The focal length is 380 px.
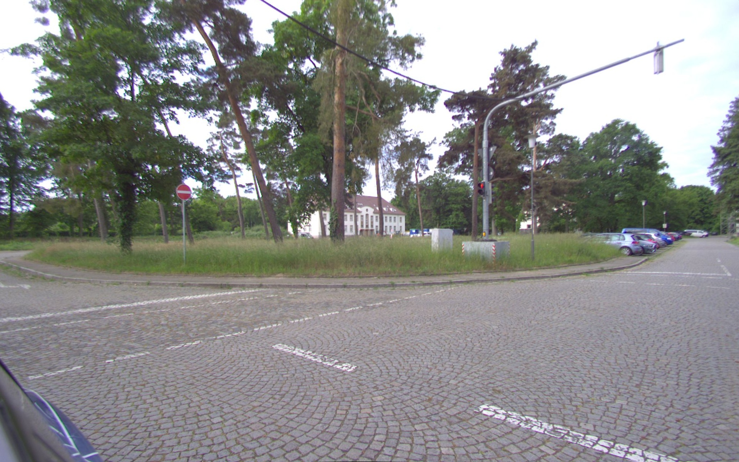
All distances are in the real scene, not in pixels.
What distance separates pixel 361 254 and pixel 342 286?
2802 millimetres

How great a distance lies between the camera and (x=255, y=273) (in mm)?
13419

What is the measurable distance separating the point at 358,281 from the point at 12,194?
83423mm

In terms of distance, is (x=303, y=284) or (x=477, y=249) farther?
(x=477, y=249)

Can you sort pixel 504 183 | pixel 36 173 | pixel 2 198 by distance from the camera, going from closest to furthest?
pixel 504 183
pixel 2 198
pixel 36 173

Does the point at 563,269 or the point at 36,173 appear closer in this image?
the point at 563,269

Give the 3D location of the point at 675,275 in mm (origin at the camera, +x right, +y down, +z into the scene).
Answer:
(10971, 1553, 13501)

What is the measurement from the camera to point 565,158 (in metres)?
68.7

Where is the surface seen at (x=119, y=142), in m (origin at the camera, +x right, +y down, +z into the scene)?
(-10.84, -3.78, 17.08)

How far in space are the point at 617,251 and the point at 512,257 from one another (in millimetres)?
11157

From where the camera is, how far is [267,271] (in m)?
13.5

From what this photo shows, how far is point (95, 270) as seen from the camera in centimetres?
1626

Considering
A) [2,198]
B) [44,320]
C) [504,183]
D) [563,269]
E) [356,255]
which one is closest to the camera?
[44,320]

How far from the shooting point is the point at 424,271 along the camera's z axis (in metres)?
13.6

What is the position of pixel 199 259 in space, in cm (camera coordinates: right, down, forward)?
(-611, 108, 1429)

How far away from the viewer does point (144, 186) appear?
57.6ft

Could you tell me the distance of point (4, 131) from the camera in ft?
227

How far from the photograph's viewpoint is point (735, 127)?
68.1 m

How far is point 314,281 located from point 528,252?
9.31 m

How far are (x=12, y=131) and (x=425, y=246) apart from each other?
85.1 metres

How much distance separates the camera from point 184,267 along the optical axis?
1438 cm

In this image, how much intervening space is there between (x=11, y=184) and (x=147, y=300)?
85653mm

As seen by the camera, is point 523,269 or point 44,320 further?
point 523,269
